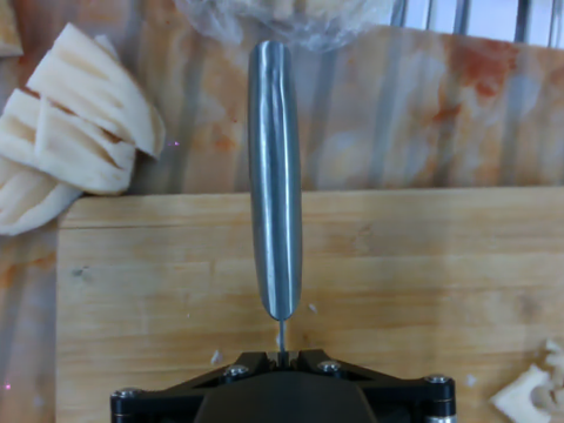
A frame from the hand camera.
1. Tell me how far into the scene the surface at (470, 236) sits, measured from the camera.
30.9 cm
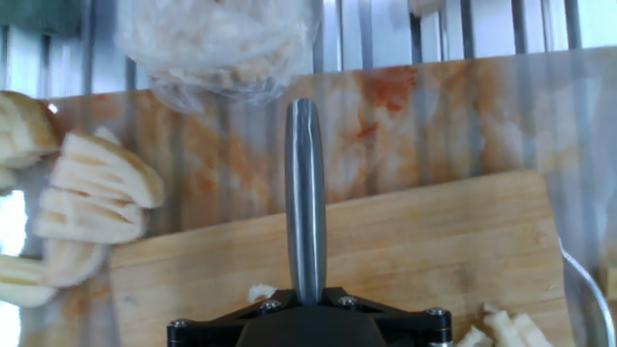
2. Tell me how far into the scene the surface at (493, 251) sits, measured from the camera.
31.8 cm
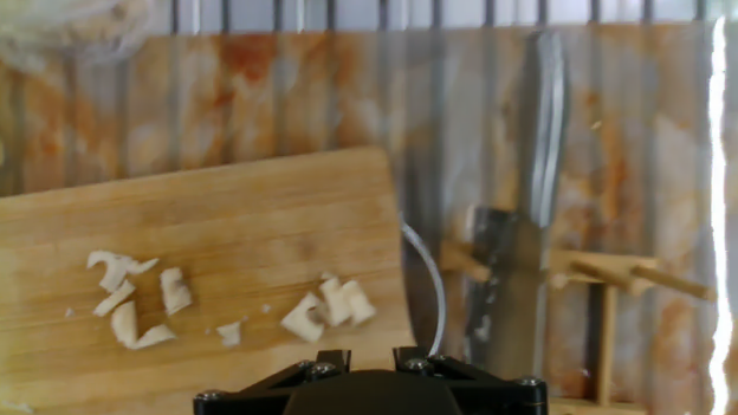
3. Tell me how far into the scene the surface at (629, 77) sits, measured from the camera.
40.6 cm
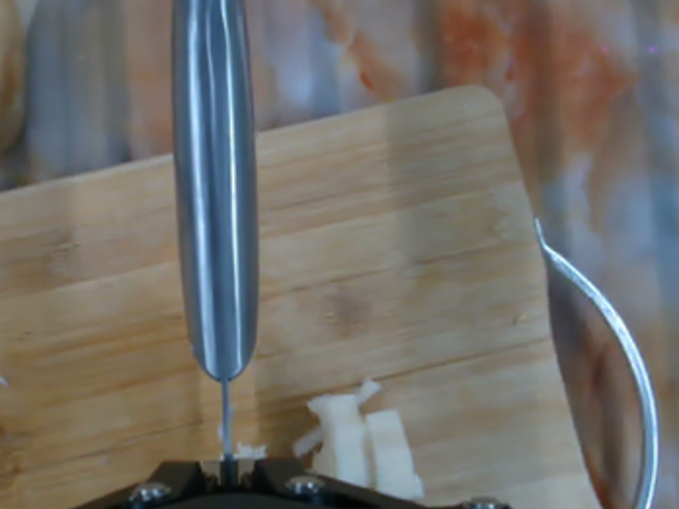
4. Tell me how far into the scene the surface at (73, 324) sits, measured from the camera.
30.7 cm
